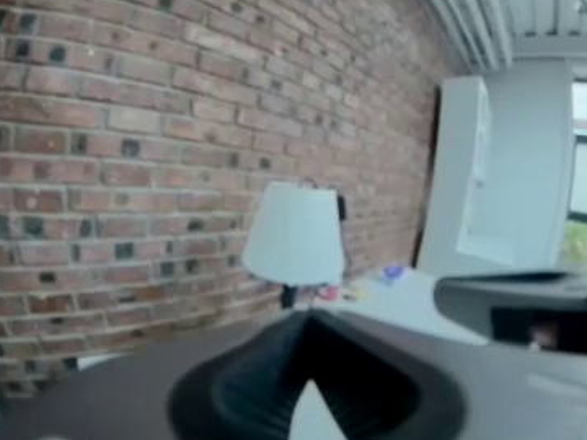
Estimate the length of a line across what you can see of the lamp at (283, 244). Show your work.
Physical size ~ 19.0 cm
Edge pixels: (245, 244), (341, 244)
Apparent size = 341 - 245 = 96 px
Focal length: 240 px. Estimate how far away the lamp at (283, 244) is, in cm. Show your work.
Depth = focal length * physical size / apparent size = 240 * 19.0 / 96 = 47.5 cm
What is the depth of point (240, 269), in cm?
70.5
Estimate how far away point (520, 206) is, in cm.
184.4
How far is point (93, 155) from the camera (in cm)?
41.4
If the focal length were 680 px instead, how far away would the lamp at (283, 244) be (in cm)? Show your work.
Depth = focal length * physical size / apparent size = 680 * 19.0 / 96 = 134.6 cm
